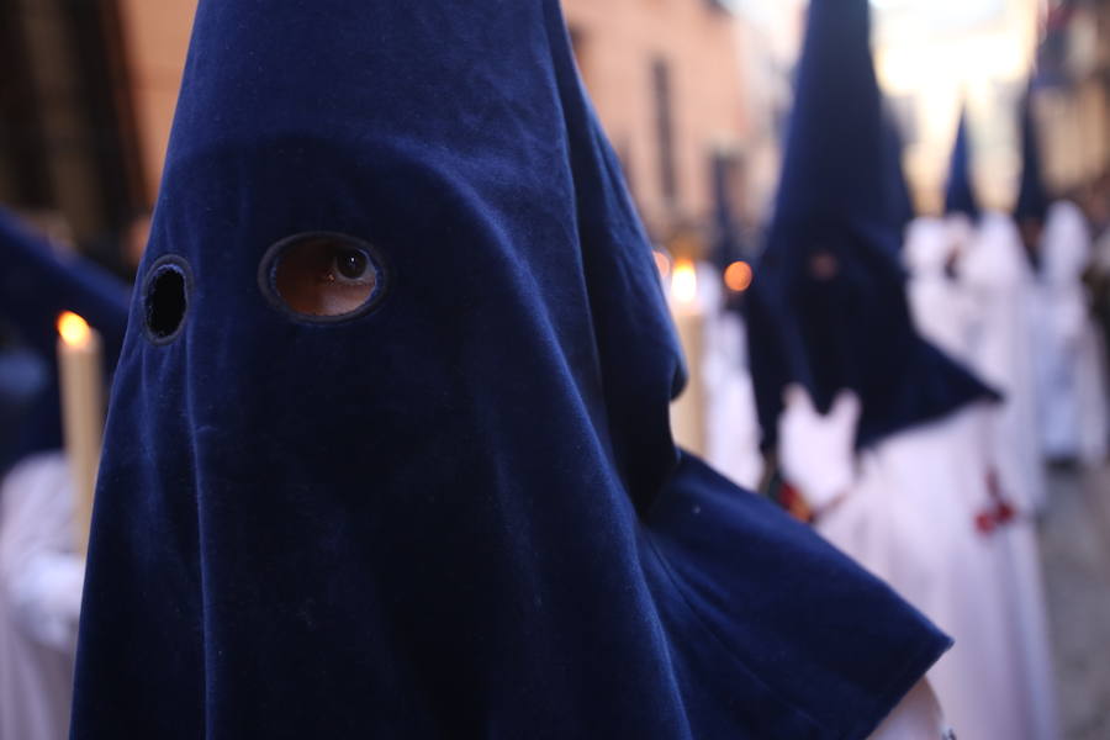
1. Which is nearer to the camera, would you say: the lit candle at pixel column 80, row 412 or the surface at column 135, row 603?
[1] the lit candle at pixel column 80, row 412 [2] the surface at column 135, row 603
[2]
2. Which sits closer to the camera, the surface at column 556, row 259 or the surface at column 955, row 468, in this frame?
[1] the surface at column 955, row 468 [2] the surface at column 556, row 259
[2]
3. How far away does the surface at column 787, row 616 sit from the point where this was shot?
[1] 1.3 m [2] 1.9 m [3] 0.8 m
[1]
